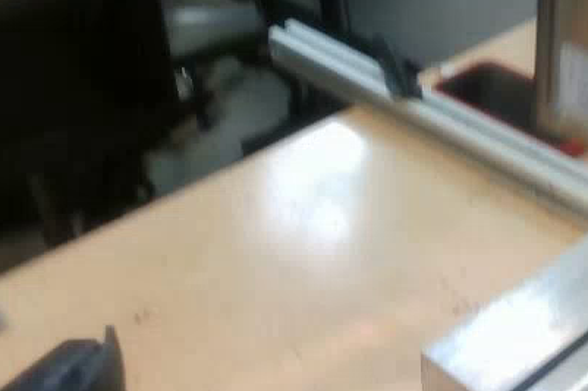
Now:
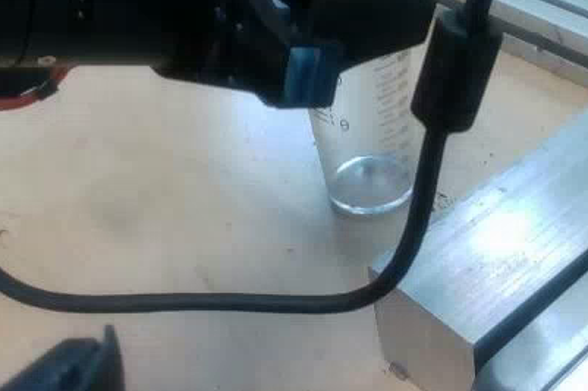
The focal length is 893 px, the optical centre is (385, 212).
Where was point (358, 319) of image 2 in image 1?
[406, 387]
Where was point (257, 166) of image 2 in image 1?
[330, 271]
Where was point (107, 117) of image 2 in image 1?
[216, 228]
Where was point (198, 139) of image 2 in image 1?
[285, 249]
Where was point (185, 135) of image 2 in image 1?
[275, 245]
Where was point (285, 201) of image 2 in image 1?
[351, 299]
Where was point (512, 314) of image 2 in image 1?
[515, 387]
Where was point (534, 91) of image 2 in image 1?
[532, 226]
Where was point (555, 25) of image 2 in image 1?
[548, 180]
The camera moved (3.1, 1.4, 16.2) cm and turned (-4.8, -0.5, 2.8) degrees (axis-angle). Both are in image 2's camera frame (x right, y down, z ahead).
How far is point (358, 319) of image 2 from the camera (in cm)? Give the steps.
Same point in image 1: (406, 387)
Lens distortion: small
Corrected for the turn = (406, 387) rotated by (4.8, 0.5, -2.8) degrees = (420, 309)
Parallax in x = 420 − 358 = 62 px
Pixels from centre = 420 − 385 = 35 px
Depth = (focal length × move right − pixels from centre × move ahead) ÷ parallax = (893 × 3.1 − 35 × 16.2) ÷ 62 = (2768.3 − 567) ÷ 62 = 2201.3 ÷ 62 = 35.5 cm
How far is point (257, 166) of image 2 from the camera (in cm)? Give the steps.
Same point in image 1: (330, 271)
Lens distortion: small
Corrected for the turn = (330, 271) rotated by (4.8, 0.5, -2.8) degrees = (339, 199)
Parallax in x = 339 − 257 = 82 px
Pixels from centre = 339 − 385 = -46 px
Depth = (focal length × move right − pixels from centre × move ahead) ÷ parallax = (893 × 3.1 − (-46) × 16.2) ÷ 82 = (2768.3 − (-745.2)) ÷ 82 = 3513.5 ÷ 82 = 42.8 cm
